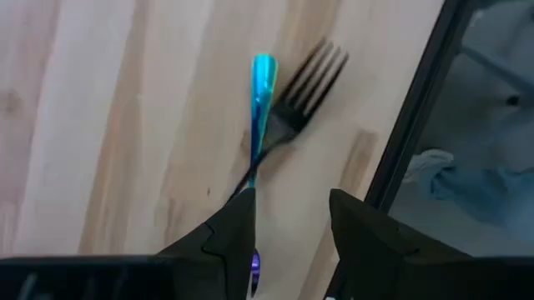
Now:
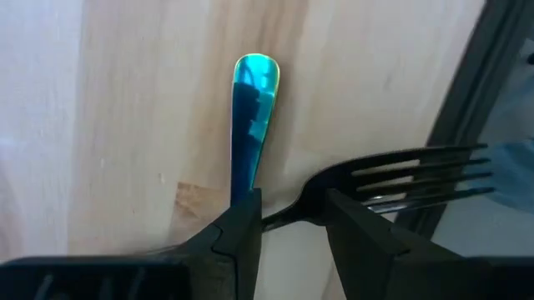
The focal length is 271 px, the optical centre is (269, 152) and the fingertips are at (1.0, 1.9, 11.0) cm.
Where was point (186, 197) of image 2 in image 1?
[247, 141]
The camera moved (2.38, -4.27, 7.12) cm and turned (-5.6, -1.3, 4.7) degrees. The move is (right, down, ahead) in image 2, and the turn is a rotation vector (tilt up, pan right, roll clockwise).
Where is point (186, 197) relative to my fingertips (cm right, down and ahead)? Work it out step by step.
In image 1: (247, 141)
Lens distortion: small
Without the rotation = (247, 141) rotated by (5.6, 1.3, -4.7) degrees = (251, 116)
Parallax in y = 116 − 197 = -81 px
Pixels from centre = 116 − 152 = -36 px
Depth = (focal length × move down − pixels from centre × move ahead) / parallax = (271 × (-4.27) − (-36) × 7.12) / (-81) = (-1157.17 − (-256.32)) / (-81) = -900.85 / (-81) = 11.1 cm
Right of the camera = (x − centre x) × depth / focal length = (186 − 269) × 11.1 / 271 = -3.4 cm
Down from the camera = (y − centre y) × depth / focal length = (197 − 152) × 11.1 / 271 = 1.8 cm
From the fingertips = (right, down, depth) − fingertips = (-3.4, 1.8, 11.1) − (1.0, 1.9, 11.0) = (-4.4, -0.1, 0.1) cm
Between the fingers? maybe
